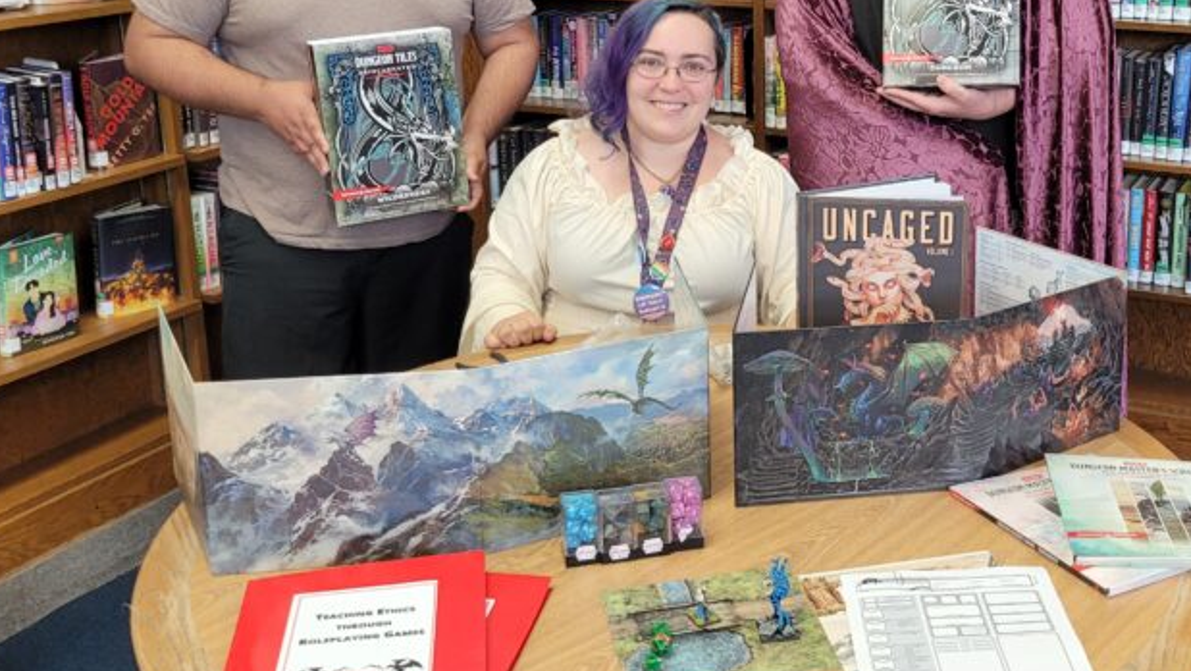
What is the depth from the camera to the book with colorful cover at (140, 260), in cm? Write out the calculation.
Edge pixels: (135, 203), (134, 310)
Actual size parallel to the image plane ~ 25.4 cm
Apparent size = sqrt((135 - 134)**2 + (310 - 203)**2) = 107 px
Focal length ~ 1400 px
Depth = focal length * actual size / apparent size = 1400 * 25.4 / 107 = 332.3 cm
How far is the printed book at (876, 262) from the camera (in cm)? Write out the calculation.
Edge pixels: (797, 253), (974, 253)
Actual size parallel to the image plane ~ 23.5 cm
Apparent size = 974 - 797 = 177 px
Depth = focal length * actual size / apparent size = 1400 * 23.5 / 177 = 185.9 cm
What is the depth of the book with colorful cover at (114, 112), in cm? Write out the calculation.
Edge pixels: (110, 55), (126, 164)
Actual size parallel to the image plane ~ 25.3 cm
Apparent size = sqrt((126 - 110)**2 + (164 - 55)**2) = 110 px
Depth = focal length * actual size / apparent size = 1400 * 25.3 / 110 = 322.0 cm
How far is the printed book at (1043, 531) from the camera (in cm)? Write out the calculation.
Edge pixels: (951, 489), (1181, 571)
Actual size parallel to the image plane ~ 30.2 cm
Apparent size = sqrt((1181 - 951)**2 + (571 - 489)**2) = 244 px
Depth = focal length * actual size / apparent size = 1400 * 30.2 / 244 = 173.3 cm
